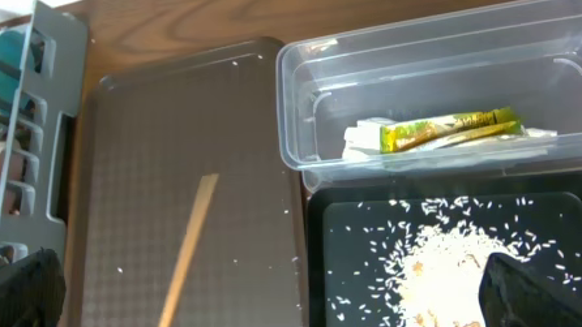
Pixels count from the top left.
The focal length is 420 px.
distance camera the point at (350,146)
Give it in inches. I'd estimate 18.1 in.
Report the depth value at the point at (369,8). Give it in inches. Looks like 20.7 in.
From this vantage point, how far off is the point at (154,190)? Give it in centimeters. Close to 52.9 cm.
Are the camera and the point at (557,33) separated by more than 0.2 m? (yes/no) yes
